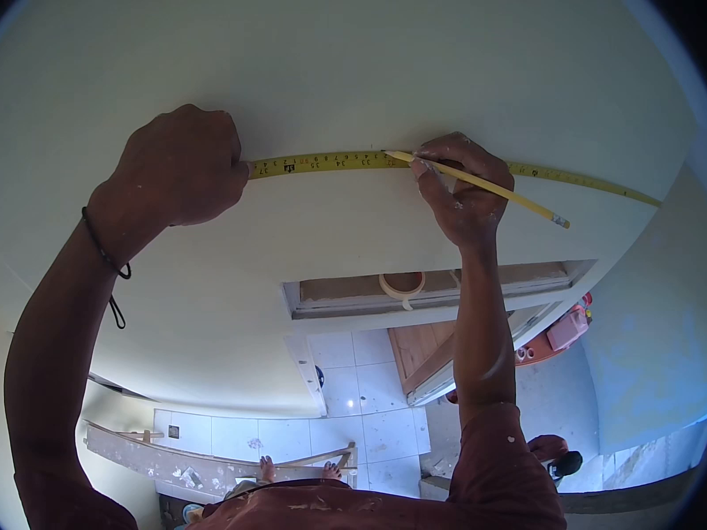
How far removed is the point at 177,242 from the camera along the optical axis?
0.392 m

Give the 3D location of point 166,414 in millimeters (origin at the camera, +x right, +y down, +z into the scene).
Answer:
(-2138, 1737, 2233)

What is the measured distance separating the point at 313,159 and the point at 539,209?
21.1 cm

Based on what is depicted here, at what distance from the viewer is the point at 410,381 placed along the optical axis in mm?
2357

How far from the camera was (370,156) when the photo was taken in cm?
25.7

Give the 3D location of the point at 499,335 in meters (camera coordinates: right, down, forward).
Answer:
(0.184, 0.086, 0.296)

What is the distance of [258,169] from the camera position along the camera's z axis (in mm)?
243

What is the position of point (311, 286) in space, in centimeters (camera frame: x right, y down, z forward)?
(-8.5, 4.4, 54.8)

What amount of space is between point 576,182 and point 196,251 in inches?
24.16

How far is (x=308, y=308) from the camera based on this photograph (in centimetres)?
53.1

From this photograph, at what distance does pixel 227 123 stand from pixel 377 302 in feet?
1.475

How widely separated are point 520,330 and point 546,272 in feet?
1.290

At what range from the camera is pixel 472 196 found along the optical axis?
0.223 meters

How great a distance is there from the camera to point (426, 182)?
0.726 ft

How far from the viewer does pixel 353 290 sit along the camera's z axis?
561mm

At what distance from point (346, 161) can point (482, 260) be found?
0.172m

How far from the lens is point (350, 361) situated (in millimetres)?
2702
